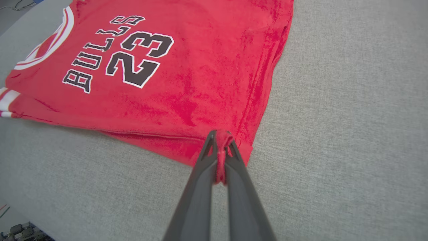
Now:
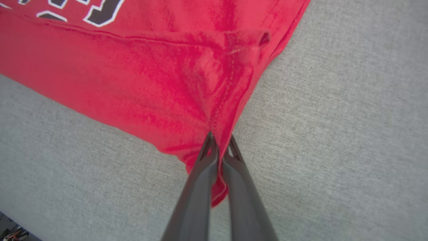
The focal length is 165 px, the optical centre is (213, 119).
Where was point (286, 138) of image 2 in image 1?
[284, 117]
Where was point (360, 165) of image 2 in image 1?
[344, 130]
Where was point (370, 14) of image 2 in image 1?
[324, 41]
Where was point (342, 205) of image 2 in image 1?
[340, 162]
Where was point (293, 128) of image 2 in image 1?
[287, 110]
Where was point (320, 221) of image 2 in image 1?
[325, 177]
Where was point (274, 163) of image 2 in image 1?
[278, 136]
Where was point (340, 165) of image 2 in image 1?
[328, 132]
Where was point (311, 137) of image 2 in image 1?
[302, 115]
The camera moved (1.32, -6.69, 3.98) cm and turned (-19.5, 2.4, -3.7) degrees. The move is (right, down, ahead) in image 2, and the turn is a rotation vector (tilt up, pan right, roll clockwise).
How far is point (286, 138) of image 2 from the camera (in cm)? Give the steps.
In image 1: (284, 117)
Lens distortion: small
Corrected for the turn = (284, 117) rotated by (19.5, -2.4, 3.7) degrees = (282, 64)
Parallax in y = 64 - 138 = -74 px
Pixels from centre = 64 - 119 = -55 px
Depth = (focal length * move down - pixels from centre * move ahead) / parallax = (165 * (-6.69) - (-55) * 3.98) / (-74) = (-1103.85 - (-218.9)) / (-74) = -884.95 / (-74) = 12.0 cm
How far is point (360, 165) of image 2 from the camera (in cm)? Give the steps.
In image 1: (344, 130)
Lens distortion: too large to triangulate
Depth ~ 11.3 cm
